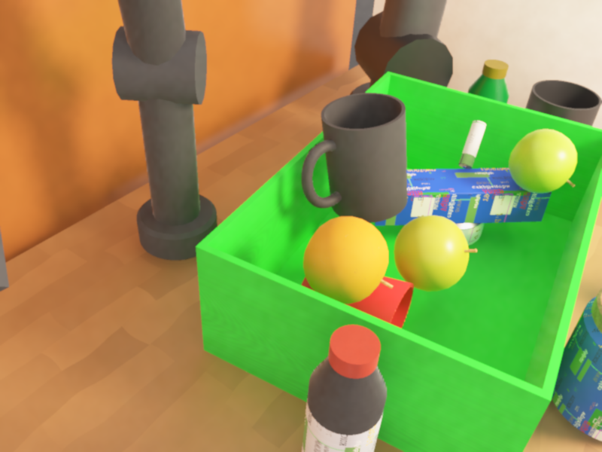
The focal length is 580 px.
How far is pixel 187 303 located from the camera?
0.554 m

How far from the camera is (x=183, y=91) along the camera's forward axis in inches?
19.28

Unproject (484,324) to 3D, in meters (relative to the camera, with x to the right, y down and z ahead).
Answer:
(0.173, 0.093, 0.551)

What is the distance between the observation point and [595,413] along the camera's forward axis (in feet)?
1.464

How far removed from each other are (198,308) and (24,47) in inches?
11.32

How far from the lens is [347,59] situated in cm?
102.5

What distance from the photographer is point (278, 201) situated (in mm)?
532

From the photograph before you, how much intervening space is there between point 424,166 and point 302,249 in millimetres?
221

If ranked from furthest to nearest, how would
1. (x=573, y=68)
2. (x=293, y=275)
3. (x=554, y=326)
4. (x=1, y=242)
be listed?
(x=573, y=68)
(x=293, y=275)
(x=554, y=326)
(x=1, y=242)

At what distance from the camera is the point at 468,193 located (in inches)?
23.05

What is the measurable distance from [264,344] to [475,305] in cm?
22.6

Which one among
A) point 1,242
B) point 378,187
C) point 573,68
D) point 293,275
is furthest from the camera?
point 573,68

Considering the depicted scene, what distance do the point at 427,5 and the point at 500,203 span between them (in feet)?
0.921

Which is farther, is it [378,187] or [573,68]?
[573,68]

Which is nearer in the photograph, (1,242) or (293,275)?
(1,242)

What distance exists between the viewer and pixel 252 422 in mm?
460

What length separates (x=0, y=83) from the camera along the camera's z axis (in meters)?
0.531

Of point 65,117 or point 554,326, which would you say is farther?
point 65,117

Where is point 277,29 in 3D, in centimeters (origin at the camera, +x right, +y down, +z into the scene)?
(-3.4, -27.9, 82.8)

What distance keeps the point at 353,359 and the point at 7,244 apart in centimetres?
43.6

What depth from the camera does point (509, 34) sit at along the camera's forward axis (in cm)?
87.9

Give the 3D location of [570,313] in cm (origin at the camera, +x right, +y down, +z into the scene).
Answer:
(18.7, 6.0, 40.5)

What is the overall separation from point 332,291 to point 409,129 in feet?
1.154
